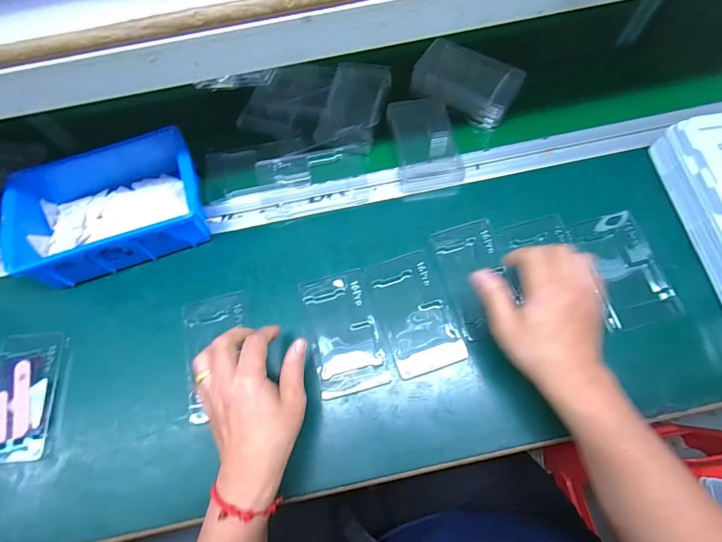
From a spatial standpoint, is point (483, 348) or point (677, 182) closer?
point (483, 348)

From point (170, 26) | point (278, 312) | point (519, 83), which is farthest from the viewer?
point (519, 83)

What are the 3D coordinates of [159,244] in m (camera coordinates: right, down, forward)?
(-0.224, -0.029, 0.430)

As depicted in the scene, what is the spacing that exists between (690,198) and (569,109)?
15.96 inches

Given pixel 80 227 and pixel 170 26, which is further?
pixel 80 227

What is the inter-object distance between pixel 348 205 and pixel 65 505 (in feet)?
1.376

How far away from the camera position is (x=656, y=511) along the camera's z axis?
0.300 metres

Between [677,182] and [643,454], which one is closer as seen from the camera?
[643,454]

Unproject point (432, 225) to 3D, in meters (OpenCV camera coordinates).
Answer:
(0.083, -0.053, 0.454)

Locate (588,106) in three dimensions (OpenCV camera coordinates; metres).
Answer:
(0.429, -0.311, 0.740)

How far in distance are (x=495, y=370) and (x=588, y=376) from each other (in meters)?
0.096

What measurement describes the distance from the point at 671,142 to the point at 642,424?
1.084 ft

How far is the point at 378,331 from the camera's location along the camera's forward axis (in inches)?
16.27

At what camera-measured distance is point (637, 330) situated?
15.95 inches

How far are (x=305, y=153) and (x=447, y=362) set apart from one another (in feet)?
0.971

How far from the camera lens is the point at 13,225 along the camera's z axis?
0.412 metres

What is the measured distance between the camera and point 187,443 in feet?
1.264

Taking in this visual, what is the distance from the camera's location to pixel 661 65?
2.515ft

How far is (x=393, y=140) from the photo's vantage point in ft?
1.617

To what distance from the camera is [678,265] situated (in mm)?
456

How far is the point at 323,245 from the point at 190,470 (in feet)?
0.892

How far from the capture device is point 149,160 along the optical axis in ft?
1.579

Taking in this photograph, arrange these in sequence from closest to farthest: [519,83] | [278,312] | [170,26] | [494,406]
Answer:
[170,26] < [494,406] < [278,312] < [519,83]
